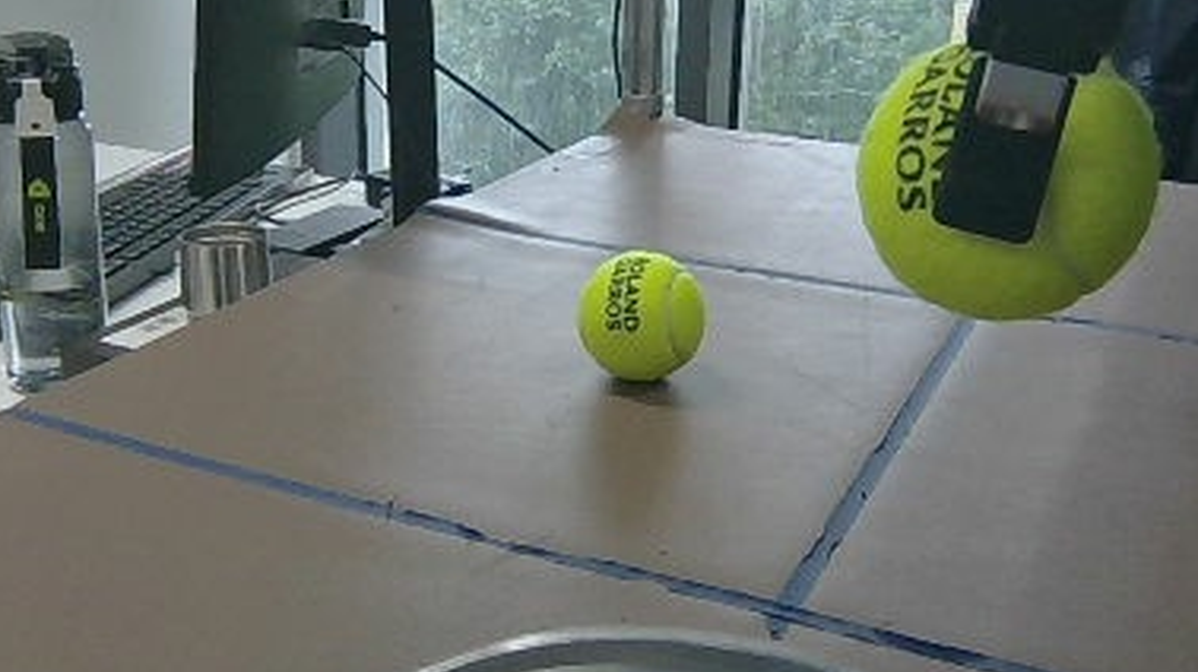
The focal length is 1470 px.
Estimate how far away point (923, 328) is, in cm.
88.6
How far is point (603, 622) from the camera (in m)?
0.555
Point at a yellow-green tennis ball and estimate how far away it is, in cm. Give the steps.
Location: (644, 305)
Endpoints: (612, 373), (670, 257)
Size in pixels = sqrt((670 - 612)**2 + (373 - 257)**2) = 130 px
Physical size ~ 7.0 cm
Depth = focal length * physical size / size in pixels = 1470 * 7.0 / 130 = 79.2 cm
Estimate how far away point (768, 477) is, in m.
0.686
